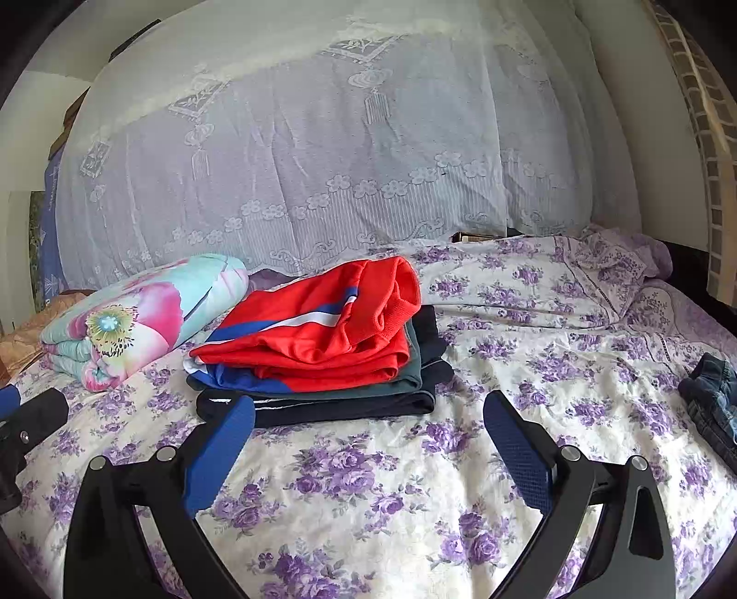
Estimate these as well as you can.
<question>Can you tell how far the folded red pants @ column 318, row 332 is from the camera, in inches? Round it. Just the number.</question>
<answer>11</answer>
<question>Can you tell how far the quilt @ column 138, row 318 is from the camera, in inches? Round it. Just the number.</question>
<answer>13</answer>
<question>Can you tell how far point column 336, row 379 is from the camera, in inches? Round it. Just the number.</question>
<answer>9</answer>
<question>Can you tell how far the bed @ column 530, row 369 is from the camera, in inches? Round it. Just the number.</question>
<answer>12</answer>
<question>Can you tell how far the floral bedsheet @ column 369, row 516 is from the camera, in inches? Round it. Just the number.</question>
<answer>6</answer>
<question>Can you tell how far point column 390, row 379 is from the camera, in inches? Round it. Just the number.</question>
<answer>10</answer>
